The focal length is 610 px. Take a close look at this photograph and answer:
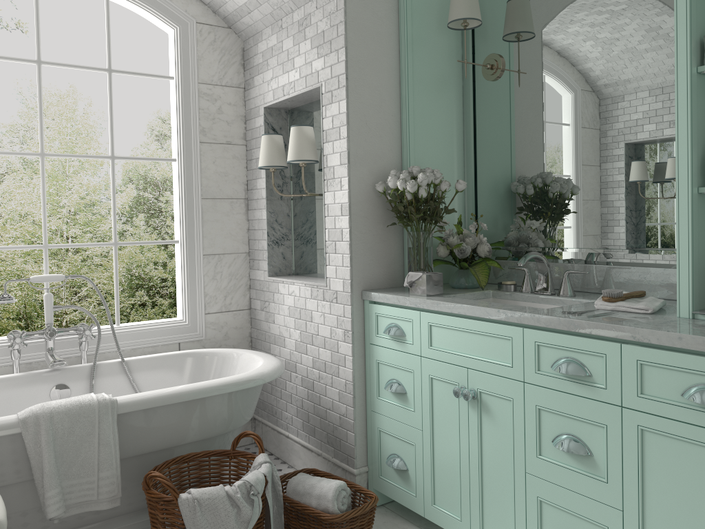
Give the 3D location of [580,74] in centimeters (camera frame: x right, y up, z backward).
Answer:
(109, 78, -292)

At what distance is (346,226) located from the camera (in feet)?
10.4

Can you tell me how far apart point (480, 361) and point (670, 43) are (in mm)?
1557

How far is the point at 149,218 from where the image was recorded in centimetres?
882

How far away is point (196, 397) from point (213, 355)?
83cm

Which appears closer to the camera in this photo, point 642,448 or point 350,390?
point 642,448

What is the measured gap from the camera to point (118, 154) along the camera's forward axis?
8556 mm

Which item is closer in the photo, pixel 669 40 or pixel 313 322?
pixel 669 40

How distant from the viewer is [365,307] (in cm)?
320

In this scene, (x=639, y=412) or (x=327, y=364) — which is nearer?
(x=639, y=412)

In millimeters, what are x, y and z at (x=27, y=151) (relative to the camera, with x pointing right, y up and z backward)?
(-4213, 1137, -7916)

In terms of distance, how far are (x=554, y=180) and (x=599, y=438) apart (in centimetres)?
138

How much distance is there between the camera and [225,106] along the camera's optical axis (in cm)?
405

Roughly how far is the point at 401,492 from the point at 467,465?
538 millimetres

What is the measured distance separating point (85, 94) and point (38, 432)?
22.8ft

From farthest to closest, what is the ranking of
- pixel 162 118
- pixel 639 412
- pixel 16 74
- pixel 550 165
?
pixel 162 118 → pixel 16 74 → pixel 550 165 → pixel 639 412

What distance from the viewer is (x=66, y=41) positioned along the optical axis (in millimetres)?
8167

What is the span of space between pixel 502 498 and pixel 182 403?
1466 millimetres

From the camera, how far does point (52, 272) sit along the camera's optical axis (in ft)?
26.6

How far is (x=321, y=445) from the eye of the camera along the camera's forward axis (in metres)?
3.46

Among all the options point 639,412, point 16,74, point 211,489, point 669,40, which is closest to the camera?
point 639,412

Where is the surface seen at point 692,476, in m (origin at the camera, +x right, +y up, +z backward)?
(1.03, -0.72, -1.84)

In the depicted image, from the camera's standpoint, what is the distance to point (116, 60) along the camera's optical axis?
8536 mm
